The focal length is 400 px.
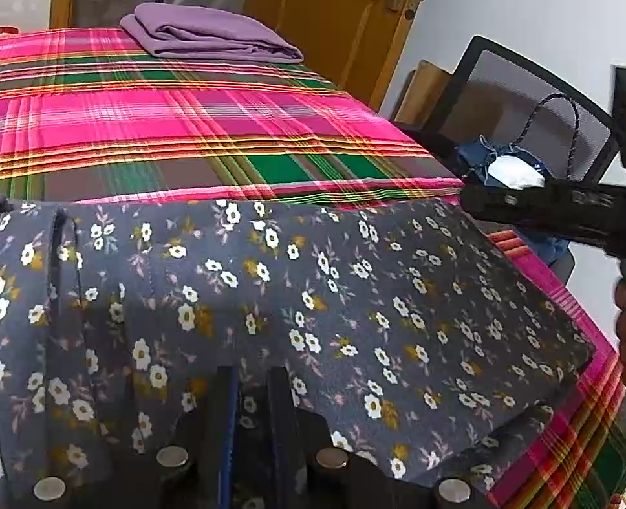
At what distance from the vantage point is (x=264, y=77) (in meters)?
0.429

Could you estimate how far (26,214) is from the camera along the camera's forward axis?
12.2cm

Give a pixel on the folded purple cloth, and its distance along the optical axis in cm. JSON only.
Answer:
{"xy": [207, 32], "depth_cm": 44.4}

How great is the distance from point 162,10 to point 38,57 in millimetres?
200

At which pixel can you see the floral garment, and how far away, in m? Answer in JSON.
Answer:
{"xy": [323, 288], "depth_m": 0.165}

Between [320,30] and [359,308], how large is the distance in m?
1.143

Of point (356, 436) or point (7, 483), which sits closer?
point (7, 483)

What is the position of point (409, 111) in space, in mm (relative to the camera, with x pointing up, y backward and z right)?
(434, -1135, 303)

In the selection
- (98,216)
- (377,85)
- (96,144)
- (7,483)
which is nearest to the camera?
(7,483)

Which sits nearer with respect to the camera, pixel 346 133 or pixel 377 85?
pixel 346 133

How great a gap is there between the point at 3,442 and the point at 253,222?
0.417ft

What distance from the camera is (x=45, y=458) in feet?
0.246

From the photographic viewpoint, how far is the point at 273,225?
0.170m

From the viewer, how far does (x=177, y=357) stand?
4.96 inches

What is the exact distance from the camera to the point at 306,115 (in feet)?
1.180

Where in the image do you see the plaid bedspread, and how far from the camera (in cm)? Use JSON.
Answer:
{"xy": [129, 113], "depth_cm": 26.9}

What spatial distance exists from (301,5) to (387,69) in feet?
1.619

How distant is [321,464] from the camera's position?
0.246ft

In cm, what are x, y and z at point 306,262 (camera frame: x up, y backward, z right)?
(-0.4, -16.8, -0.3)

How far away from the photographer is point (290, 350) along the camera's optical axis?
5.45 inches
